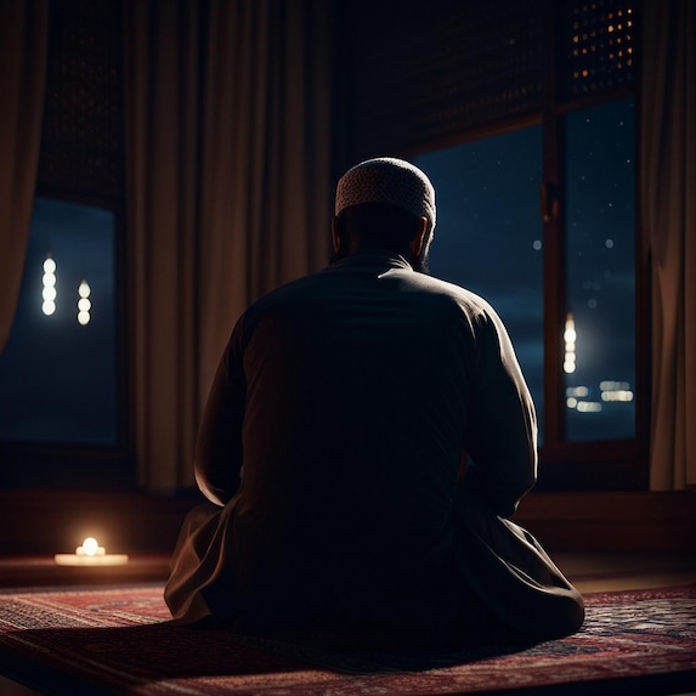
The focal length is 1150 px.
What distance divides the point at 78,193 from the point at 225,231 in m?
0.72

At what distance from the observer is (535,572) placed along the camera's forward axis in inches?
80.7

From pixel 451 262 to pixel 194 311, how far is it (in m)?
4.22

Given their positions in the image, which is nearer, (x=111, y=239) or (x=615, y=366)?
(x=111, y=239)

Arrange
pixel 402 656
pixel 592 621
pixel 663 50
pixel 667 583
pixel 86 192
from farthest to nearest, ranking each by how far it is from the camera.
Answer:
pixel 86 192 > pixel 663 50 > pixel 667 583 > pixel 592 621 > pixel 402 656

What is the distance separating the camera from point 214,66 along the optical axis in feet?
18.6

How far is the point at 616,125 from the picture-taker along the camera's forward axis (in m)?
7.95

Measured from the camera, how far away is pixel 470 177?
30.0 ft

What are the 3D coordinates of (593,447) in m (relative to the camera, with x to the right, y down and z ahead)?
(1.06, 0.43, 4.99)

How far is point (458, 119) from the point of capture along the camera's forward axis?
18.8 feet

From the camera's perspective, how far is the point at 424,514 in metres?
1.89

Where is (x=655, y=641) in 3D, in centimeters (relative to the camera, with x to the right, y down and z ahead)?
(55, 53, 206)

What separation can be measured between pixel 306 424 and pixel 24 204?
11.6 ft

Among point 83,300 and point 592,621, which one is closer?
point 592,621

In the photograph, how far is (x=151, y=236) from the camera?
5505 millimetres

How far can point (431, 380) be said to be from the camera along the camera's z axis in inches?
75.7

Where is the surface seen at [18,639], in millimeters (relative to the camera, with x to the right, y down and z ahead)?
(-592, 525, 2075)

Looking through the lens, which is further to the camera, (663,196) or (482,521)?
(663,196)

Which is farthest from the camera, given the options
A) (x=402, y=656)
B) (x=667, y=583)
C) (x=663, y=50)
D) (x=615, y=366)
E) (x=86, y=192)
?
(x=615, y=366)

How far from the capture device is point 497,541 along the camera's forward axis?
79.1 inches

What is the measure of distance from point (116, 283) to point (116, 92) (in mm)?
915

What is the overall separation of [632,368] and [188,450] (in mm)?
2071

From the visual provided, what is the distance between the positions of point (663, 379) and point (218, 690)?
3242mm
